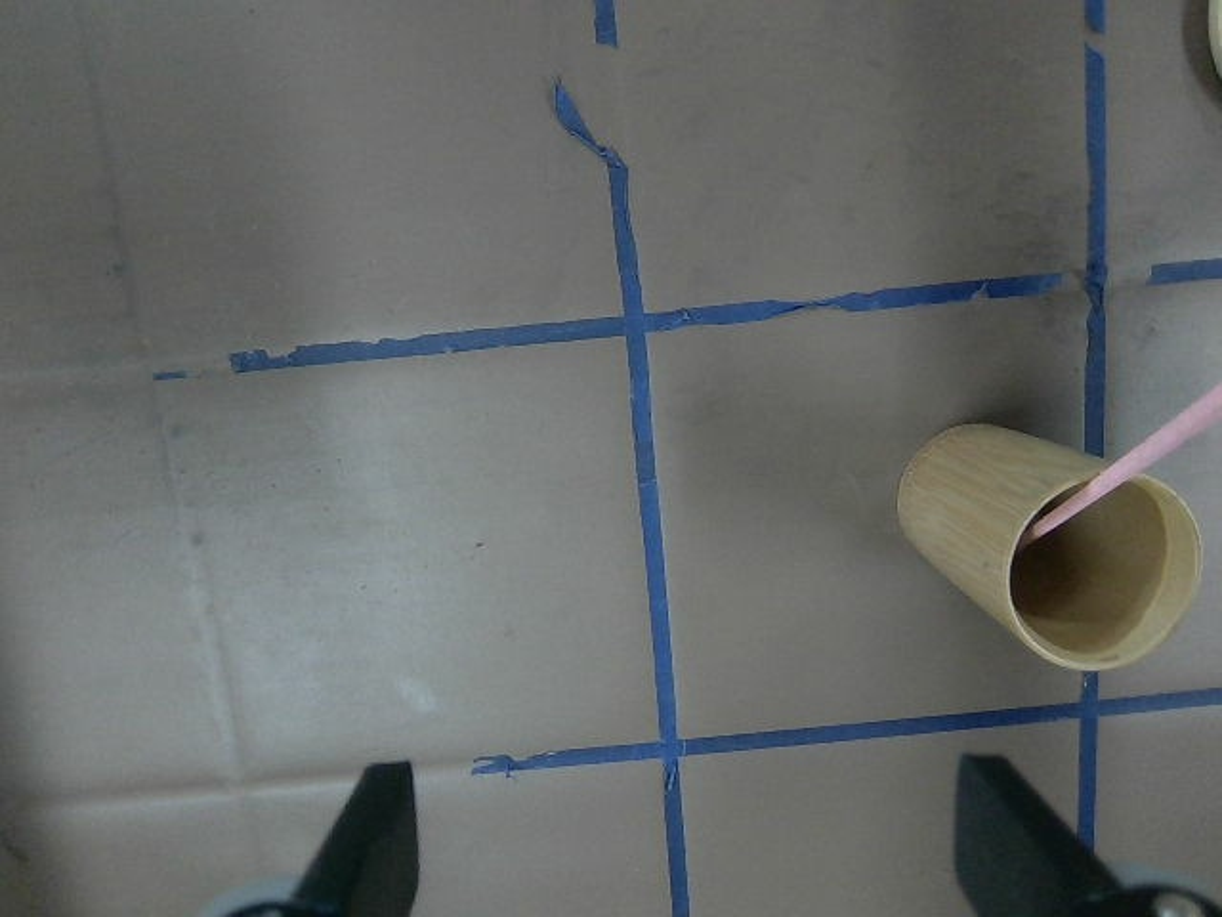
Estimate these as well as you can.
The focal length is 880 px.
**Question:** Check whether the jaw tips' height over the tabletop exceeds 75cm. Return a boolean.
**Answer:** False

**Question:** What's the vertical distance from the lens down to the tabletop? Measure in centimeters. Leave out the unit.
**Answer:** 45.5

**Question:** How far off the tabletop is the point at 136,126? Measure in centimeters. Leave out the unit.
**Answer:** 0.0

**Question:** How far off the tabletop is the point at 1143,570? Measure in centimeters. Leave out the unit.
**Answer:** 10.3

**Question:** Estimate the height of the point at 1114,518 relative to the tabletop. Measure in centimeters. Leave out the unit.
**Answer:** 8.3

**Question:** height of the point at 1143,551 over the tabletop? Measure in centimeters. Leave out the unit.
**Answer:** 10.1

